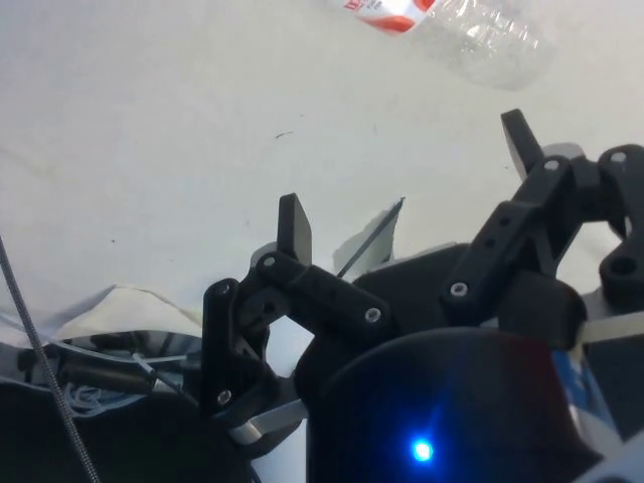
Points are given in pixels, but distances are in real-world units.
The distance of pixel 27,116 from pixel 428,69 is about 302 millimetres.
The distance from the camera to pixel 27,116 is 456 millimetres.
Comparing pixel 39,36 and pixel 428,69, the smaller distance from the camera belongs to pixel 39,36.
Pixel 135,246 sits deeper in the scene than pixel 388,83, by 136 millimetres.
